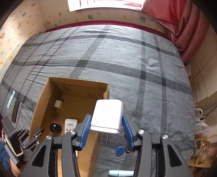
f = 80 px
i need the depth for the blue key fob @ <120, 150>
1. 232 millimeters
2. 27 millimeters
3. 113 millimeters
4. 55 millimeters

1.

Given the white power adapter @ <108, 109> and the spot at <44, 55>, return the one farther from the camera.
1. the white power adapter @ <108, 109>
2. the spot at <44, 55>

2.

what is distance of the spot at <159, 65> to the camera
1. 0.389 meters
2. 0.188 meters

1.

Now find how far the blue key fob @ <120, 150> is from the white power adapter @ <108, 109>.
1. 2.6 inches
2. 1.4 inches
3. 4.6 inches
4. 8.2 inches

4.

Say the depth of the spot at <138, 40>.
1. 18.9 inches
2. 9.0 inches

1.

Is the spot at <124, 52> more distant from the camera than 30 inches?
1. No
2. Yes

1.

